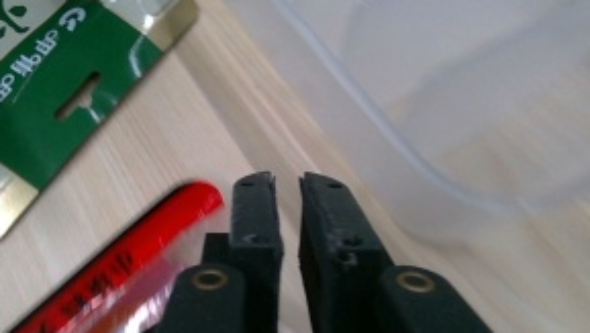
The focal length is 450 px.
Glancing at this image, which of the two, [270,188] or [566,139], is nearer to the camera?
[270,188]

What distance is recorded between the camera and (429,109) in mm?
172

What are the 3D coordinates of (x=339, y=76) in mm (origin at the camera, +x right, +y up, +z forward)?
(17, 35, 176)

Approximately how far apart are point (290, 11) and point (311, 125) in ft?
0.18

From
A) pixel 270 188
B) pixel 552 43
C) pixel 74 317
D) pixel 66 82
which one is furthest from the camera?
pixel 552 43

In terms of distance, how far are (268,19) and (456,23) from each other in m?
0.08

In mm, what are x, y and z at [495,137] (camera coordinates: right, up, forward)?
(71, 10, 168)

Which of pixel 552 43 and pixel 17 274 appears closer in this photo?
pixel 17 274

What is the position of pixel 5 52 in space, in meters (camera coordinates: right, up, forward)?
(-0.116, 0.046, 0.165)

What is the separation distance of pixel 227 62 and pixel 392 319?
0.14m

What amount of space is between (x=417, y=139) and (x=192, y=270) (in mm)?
117

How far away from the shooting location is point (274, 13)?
0.19 metres

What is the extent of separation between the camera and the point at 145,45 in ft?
0.57

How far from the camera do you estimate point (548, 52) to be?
18.6cm

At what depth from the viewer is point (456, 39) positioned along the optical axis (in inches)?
7.37

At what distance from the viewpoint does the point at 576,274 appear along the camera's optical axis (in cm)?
14.8

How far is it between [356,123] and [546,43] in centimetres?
8.5

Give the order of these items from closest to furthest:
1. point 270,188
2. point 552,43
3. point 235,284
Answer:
point 235,284 → point 270,188 → point 552,43

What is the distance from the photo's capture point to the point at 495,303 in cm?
14.3

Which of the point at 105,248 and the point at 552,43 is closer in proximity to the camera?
the point at 105,248

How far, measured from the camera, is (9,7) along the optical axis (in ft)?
0.58

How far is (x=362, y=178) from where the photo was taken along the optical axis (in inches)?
6.24

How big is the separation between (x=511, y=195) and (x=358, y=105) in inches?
2.38
